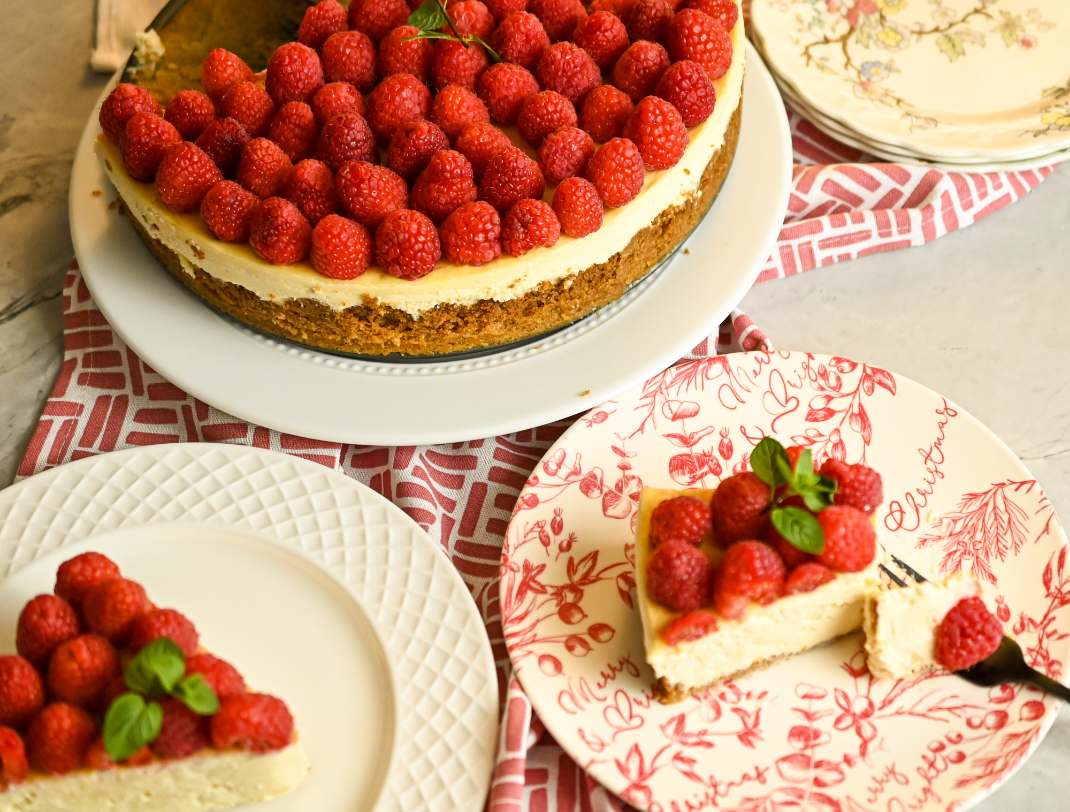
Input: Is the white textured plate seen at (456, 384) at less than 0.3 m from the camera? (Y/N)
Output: N
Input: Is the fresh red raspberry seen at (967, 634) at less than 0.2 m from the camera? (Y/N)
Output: N
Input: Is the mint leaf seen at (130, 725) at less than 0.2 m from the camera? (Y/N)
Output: N
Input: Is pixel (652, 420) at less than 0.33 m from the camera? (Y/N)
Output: N
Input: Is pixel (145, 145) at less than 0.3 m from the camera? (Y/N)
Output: N
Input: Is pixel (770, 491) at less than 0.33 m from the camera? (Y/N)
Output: N
